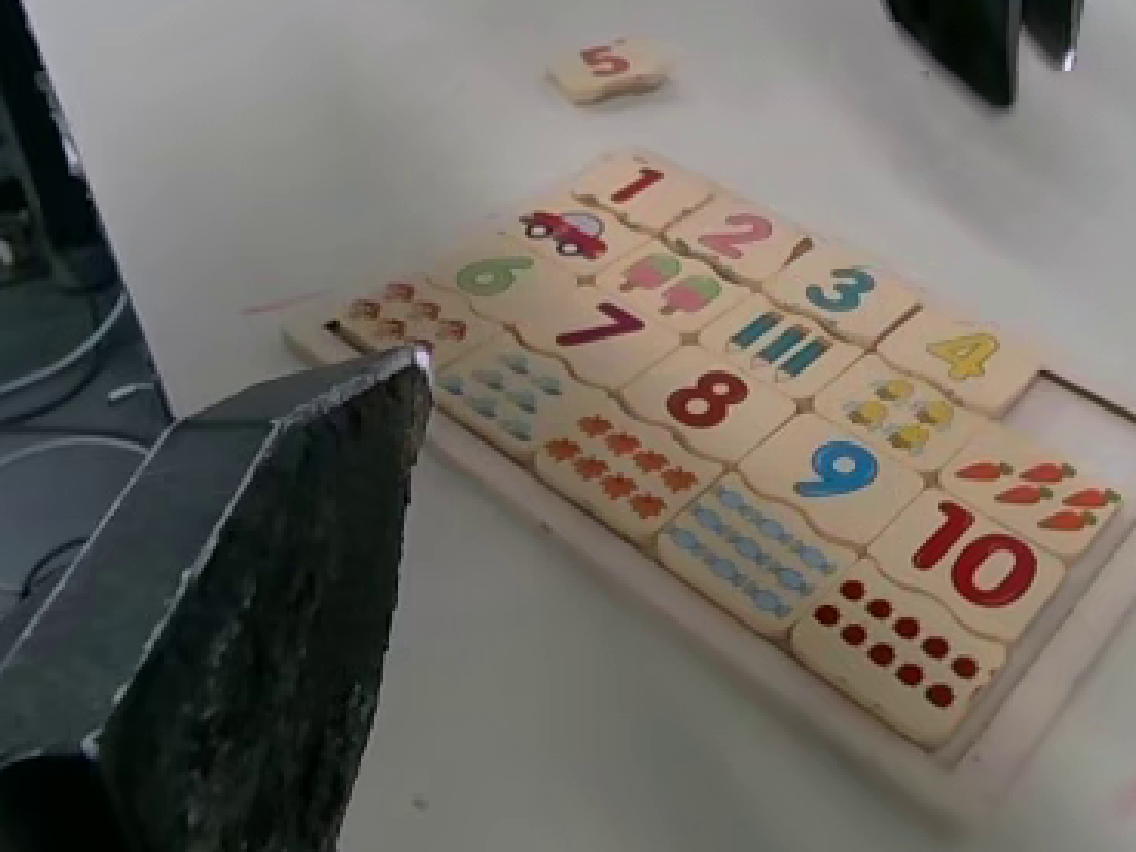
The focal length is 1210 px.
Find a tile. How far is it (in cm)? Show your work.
Pixel: (878, 640)
Edges: (823, 601), (970, 704)
Apparent size = √((970 − 823)² + (704 − 601)²) = 179 px
Physical size ≈ 3.5 cm
Distance = focal length × physical size ÷ apparent size = 1210 × 3.5 ÷ 179 = 23.7 cm
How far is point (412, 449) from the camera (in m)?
0.10
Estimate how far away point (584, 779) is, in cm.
21.7
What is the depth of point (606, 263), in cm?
32.9
